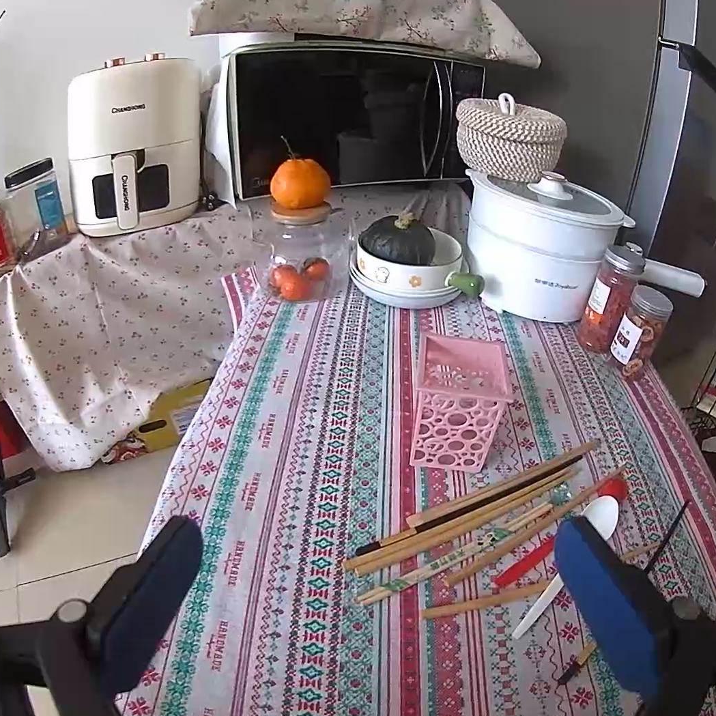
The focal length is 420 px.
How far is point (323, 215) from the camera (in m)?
0.52
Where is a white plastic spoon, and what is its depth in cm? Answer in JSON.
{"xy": [601, 513], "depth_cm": 32.9}
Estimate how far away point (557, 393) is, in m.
0.47
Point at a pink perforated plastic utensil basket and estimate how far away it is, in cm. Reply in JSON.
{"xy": [465, 396], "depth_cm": 31.0}
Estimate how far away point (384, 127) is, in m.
0.59
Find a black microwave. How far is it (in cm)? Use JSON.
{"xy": [366, 109], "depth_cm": 55.1}
